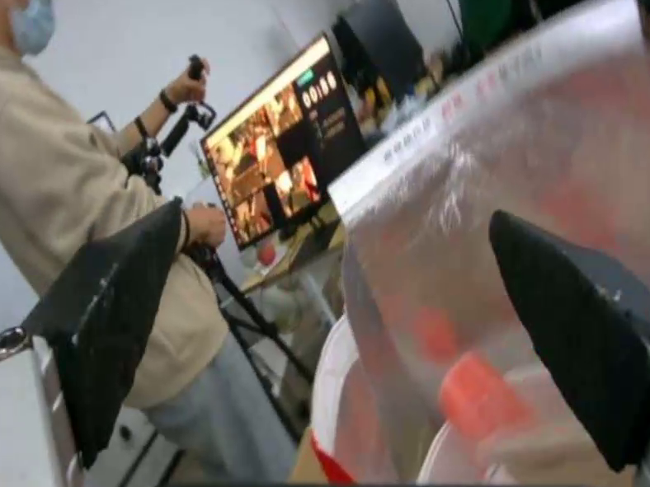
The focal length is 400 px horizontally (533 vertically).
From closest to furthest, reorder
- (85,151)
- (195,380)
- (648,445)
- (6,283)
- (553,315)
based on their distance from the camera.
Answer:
(648,445) < (553,315) < (85,151) < (195,380) < (6,283)

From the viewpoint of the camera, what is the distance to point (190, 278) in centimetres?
96.4

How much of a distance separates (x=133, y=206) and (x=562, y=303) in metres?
0.822

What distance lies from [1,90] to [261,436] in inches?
30.98

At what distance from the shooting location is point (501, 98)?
36.0 cm

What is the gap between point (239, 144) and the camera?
5.118ft

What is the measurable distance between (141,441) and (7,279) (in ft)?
3.846

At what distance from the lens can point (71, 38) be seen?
275.0 cm

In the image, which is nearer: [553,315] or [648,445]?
[648,445]

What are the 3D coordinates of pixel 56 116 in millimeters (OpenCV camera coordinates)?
(-523, -185, 743)

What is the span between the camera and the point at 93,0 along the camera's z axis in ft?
9.573

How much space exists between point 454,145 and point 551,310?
0.971 ft

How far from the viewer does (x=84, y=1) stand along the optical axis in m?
2.866

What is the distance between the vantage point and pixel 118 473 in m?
2.582

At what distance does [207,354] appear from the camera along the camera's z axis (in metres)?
0.932

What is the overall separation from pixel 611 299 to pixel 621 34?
29.1cm

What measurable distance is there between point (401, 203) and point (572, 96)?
15.3cm

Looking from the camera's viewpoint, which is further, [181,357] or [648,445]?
[181,357]

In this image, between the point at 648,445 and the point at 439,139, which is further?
the point at 439,139

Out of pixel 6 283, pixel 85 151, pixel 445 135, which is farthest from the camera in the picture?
pixel 6 283

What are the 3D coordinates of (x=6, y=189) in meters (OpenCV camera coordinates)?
(-0.584, -0.073, 0.695)

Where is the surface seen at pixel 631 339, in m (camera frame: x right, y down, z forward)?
(0.058, 0.014, 0.079)

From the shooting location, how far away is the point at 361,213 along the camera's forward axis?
0.396 metres
